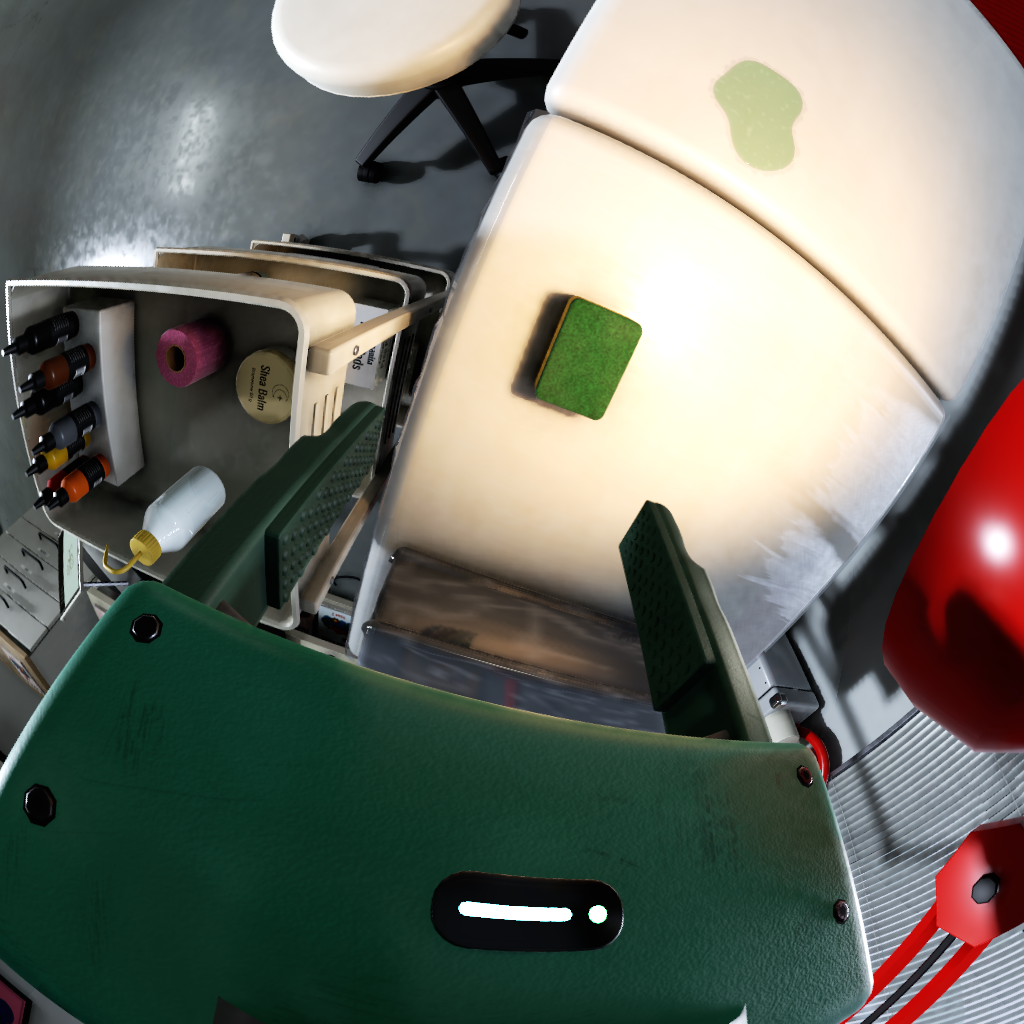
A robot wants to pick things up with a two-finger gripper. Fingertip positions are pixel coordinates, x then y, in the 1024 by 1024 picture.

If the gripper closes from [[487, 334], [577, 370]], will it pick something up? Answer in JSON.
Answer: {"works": false, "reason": "finger_hits_object"}

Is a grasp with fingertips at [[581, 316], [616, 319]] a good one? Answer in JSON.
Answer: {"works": false, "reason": "too_narrow"}

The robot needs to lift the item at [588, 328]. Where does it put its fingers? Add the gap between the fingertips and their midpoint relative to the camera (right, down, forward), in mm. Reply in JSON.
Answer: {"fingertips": [[539, 337], [629, 373]], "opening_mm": 87, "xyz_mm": [65, -139, 366]}

